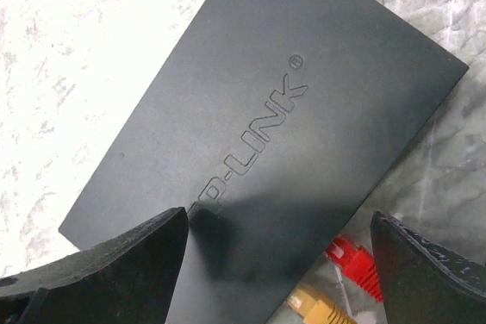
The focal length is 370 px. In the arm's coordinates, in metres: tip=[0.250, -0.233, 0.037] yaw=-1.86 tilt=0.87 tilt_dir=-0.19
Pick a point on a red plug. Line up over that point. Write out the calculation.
Red plug: pixel (348, 255)
Where the gripper would land: (277, 217)
Offset right in the picture ≈ 0.029 m
Offset up in the picture ≈ -0.016 m
Picture right, in the arm's axes = (cos(yaw), sin(yaw)) = (cos(-1.86), sin(-1.86)) = (-0.285, -0.958)
Picture up, in the arm's axes = (-sin(yaw), cos(yaw)) = (0.958, -0.285)
Move = offset right * picture right + offset up * picture up = 0.029 * (-0.285, -0.958) + (-0.016) * (0.958, -0.285) = (-0.024, -0.023) m
New position = tip + move = (0.250, -0.233) + (-0.024, -0.023) = (0.226, -0.256) m
Length of the move = sqrt((-0.024)^2 + (-0.023)^2) = 0.033 m
Lined up to begin with (within 0.02 m)? 0.033 >= 0.02, so no
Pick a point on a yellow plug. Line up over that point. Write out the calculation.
Yellow plug: pixel (327, 320)
Where the gripper would land: (277, 217)
Offset right in the picture ≈ 0.021 m
Offset up in the picture ≈ -0.045 m
Picture right, in the arm's axes = (cos(yaw), sin(yaw)) = (cos(-1.86), sin(-1.86)) = (-0.285, -0.958)
Picture up, in the arm's axes = (-sin(yaw), cos(yaw)) = (0.958, -0.285)
Move = offset right * picture right + offset up * picture up = 0.021 * (-0.285, -0.958) + (-0.045) * (0.958, -0.285) = (-0.049, -0.007) m
New position = tip + move = (0.250, -0.233) + (-0.049, -0.007) = (0.201, -0.240) m
Length of the move = sqrt((-0.049)^2 + (-0.007)^2) = 0.049 m
Lined up to begin with (within 0.02 m)? 0.049 >= 0.02, so no
